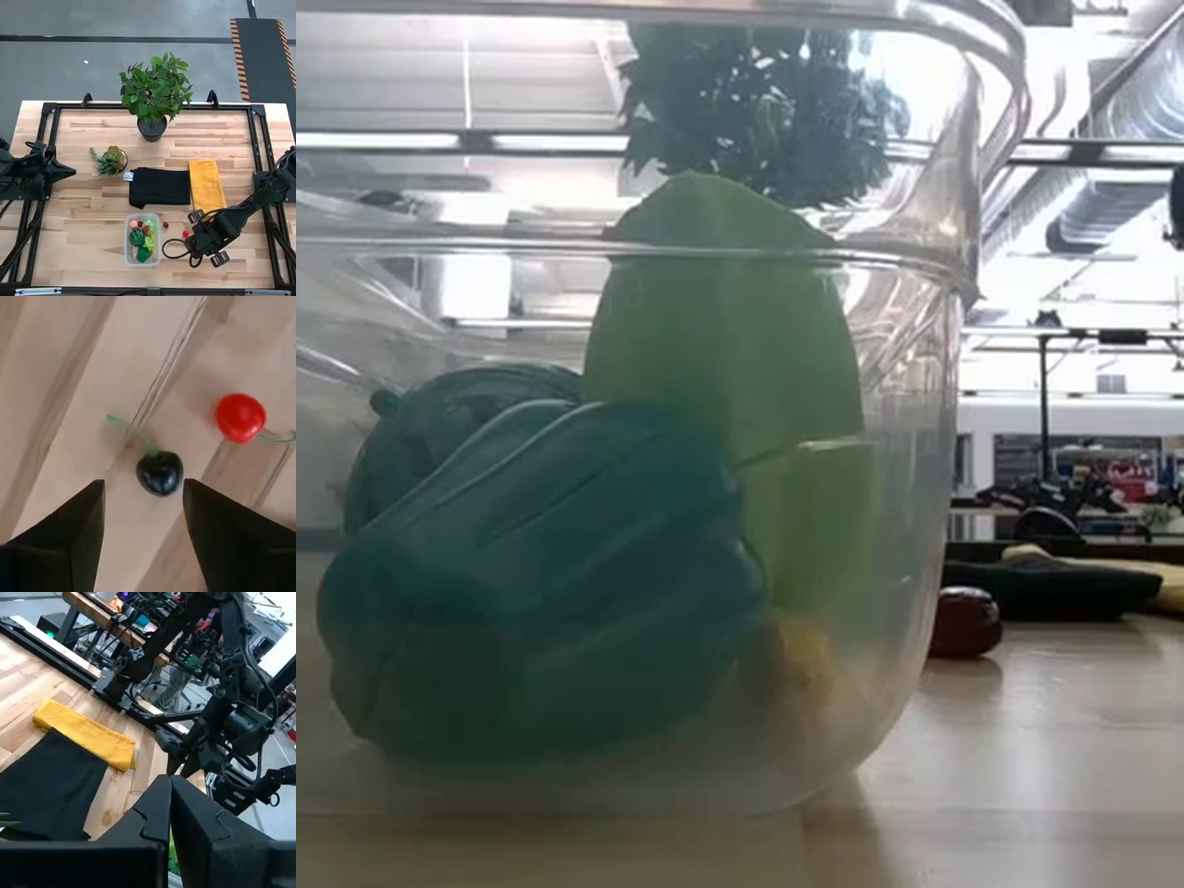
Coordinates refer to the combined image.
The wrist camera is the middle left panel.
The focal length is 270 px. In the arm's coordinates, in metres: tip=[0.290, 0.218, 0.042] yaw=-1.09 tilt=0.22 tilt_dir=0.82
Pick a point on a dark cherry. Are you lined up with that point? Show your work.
Dark cherry: pixel (160, 473)
Where the gripper would land: (147, 469)
Error right in the image ≈ 0.007 m
Error up in the image ≈ -0.001 m
Image right, in the arm's axes = (cos(yaw), sin(yaw)) = (cos(-1.09), sin(-1.09)) = (0.462, -0.887)
Image up, in the arm's axes = (-sin(yaw), cos(yaw)) = (0.887, 0.462)
Move = error right · image right + error up · image up = 0.007 · (0.462, -0.887) + (-0.001) · (0.887, 0.462) = (0.002, -0.007) m
New position = tip + move = (0.290, 0.218) + (0.002, -0.007) = (0.292, 0.211) m
Length of the move = √(0.002² + (-0.007)²) = 0.007 m
Lined up (within 0.02 m)? 0.007 < 0.02, so yes
